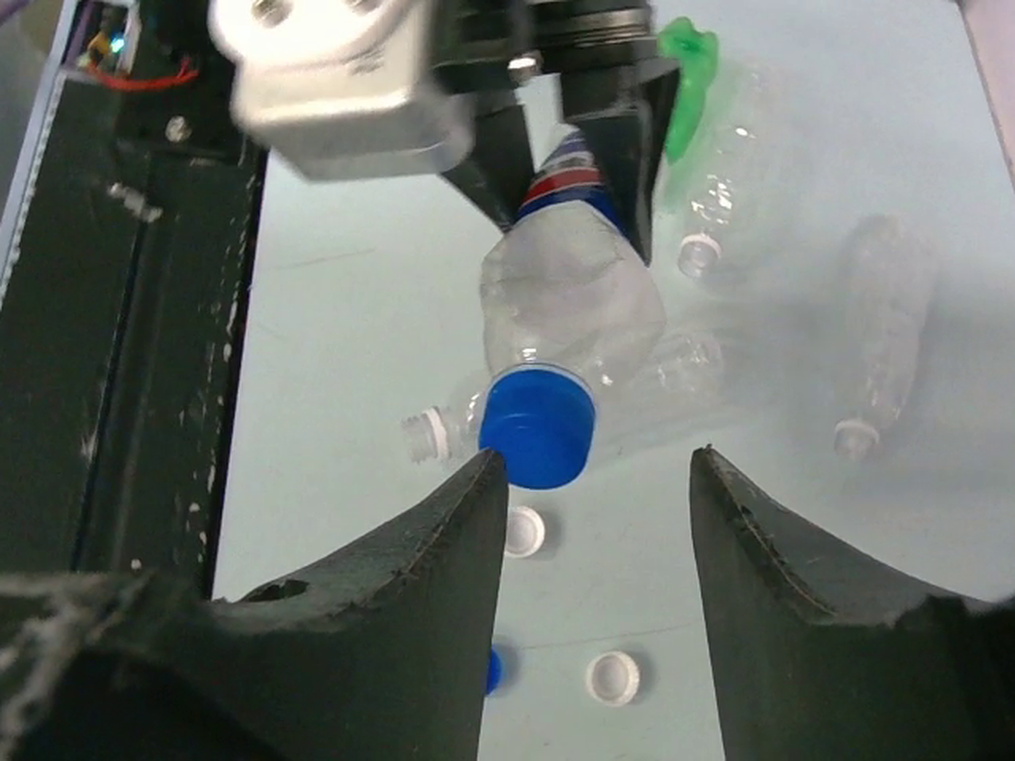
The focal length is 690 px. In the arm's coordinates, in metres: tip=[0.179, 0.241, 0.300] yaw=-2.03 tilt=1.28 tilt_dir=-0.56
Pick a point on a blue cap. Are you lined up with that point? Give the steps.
Blue cap: pixel (540, 416)
Going straight down, the gripper lands at: (556, 495)
Offset right in the picture: about -0.008 m
Offset up in the picture: about 0.017 m
Picture right, in the arm's axes = (cos(yaw), sin(yaw)) = (cos(-2.03), sin(-2.03)) = (-0.443, -0.896)
Picture up, in the arm's axes = (-sin(yaw), cos(yaw)) = (0.896, -0.443)
Move = offset right * picture right + offset up * picture up = -0.008 * (-0.443, -0.896) + 0.017 * (0.896, -0.443) = (0.019, 0.000) m
New position = tip + move = (0.179, 0.241) + (0.019, 0.000) = (0.198, 0.241) m
Distance to move = sqrt(0.019^2 + 0.000^2) = 0.019 m
Lined up (within 0.02 m)? 0.019 < 0.02, so yes
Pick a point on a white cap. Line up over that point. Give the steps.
White cap: pixel (614, 669)
Going straight down, the gripper lands at: (556, 495)
Offset right in the picture: about 0.103 m
Offset up in the picture: about -0.048 m
Picture right, in the arm's axes = (cos(yaw), sin(yaw)) = (cos(-2.03), sin(-2.03)) = (-0.443, -0.896)
Picture up, in the arm's axes = (-sin(yaw), cos(yaw)) = (0.896, -0.443)
Move = offset right * picture right + offset up * picture up = 0.103 * (-0.443, -0.896) + (-0.048) * (0.896, -0.443) = (-0.089, -0.071) m
New position = tip + move = (0.179, 0.241) + (-0.089, -0.071) = (0.090, 0.170) m
Distance to move = sqrt((-0.089)^2 + (-0.071)^2) = 0.114 m
Lined up to begin with (within 0.02 m)? 0.114 >= 0.02, so no
